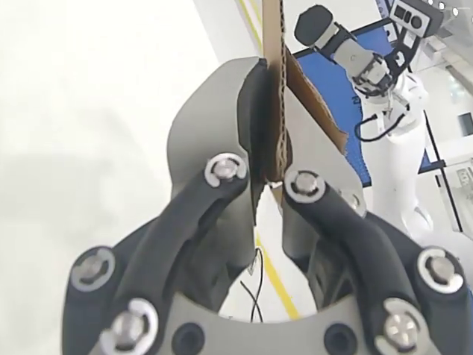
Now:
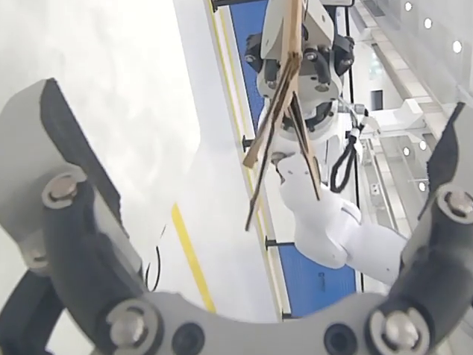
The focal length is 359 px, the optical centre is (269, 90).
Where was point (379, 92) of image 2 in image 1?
[467, 116]
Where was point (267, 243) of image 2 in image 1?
hidden
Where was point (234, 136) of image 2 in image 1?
hidden
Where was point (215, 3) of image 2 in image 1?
hidden
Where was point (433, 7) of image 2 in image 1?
out of view
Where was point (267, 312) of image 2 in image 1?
out of view
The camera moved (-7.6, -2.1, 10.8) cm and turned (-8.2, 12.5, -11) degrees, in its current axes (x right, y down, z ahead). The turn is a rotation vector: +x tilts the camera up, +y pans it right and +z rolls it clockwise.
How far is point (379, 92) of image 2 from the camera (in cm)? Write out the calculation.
Same point in image 1: (467, 116)
Lens distortion: small
Without the rotation = (467, 116) rotated by (8.2, -12.5, 11) degrees = (371, 91)
Shift in x = 371 - 379 = -8 px, too small to triangulate
Depth: about 694.1 cm
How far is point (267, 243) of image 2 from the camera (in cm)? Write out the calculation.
Same point in image 1: hidden, so can't triangulate
Depth: about 422.8 cm
